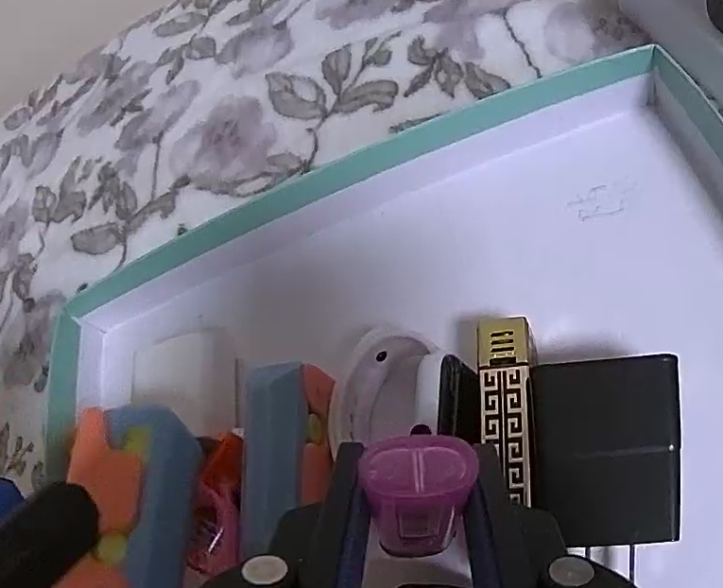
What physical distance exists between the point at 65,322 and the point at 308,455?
0.526 ft

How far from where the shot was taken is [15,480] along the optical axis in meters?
0.272

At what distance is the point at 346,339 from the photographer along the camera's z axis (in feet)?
0.714

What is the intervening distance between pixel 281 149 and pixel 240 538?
0.623 feet

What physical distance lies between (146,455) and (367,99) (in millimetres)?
194

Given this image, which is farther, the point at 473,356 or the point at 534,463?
the point at 473,356

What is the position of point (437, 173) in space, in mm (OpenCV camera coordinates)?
(30, -48, 228)

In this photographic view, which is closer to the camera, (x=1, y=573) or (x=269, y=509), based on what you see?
(x=1, y=573)

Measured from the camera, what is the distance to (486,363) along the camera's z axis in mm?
168

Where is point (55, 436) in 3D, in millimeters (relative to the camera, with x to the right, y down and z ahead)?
(-139, 62, 231)

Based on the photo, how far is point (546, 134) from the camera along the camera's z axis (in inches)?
8.55

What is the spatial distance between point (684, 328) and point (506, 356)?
0.062m

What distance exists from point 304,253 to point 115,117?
233 mm

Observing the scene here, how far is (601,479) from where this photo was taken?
0.441ft

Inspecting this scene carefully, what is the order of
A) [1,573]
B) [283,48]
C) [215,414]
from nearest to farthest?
[1,573] < [215,414] < [283,48]

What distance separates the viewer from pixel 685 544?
0.456 feet

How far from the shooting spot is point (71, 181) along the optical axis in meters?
0.368

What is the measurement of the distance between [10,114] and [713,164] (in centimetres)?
59.8

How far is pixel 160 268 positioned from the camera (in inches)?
9.91

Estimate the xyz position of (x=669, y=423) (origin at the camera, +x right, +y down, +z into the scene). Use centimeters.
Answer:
(7.9, 3.3, 13.2)

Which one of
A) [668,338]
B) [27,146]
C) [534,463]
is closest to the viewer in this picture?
[534,463]

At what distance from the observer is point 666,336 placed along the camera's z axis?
16.9 centimetres

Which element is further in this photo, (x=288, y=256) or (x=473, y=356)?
(x=288, y=256)
